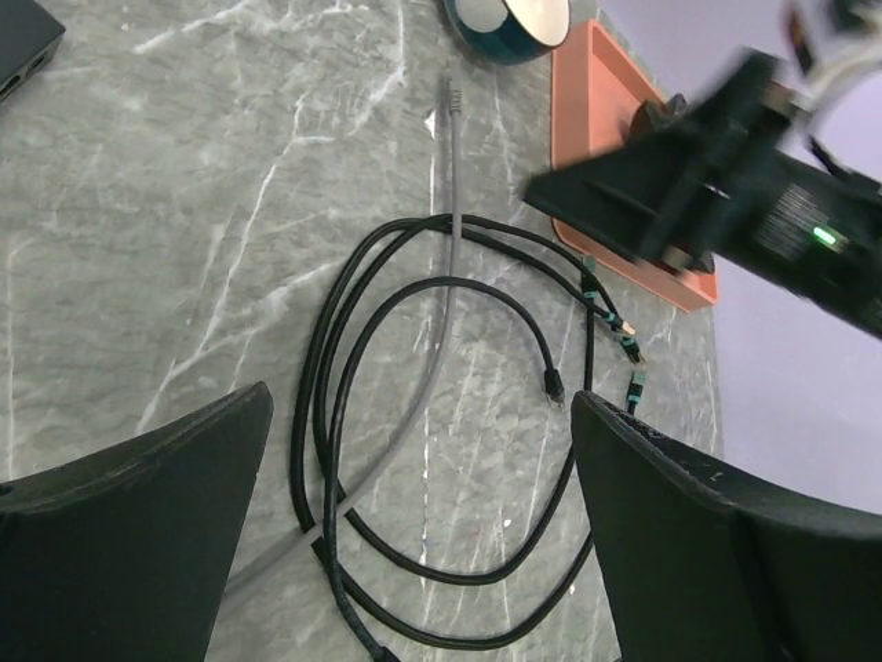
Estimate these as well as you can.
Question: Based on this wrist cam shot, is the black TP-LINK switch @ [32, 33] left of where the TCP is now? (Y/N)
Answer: Y.

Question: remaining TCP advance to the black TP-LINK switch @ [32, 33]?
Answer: Approx. 12.8 centimeters.

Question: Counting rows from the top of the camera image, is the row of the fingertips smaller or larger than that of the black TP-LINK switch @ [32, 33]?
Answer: Larger.

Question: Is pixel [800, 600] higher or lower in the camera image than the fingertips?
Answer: Lower.

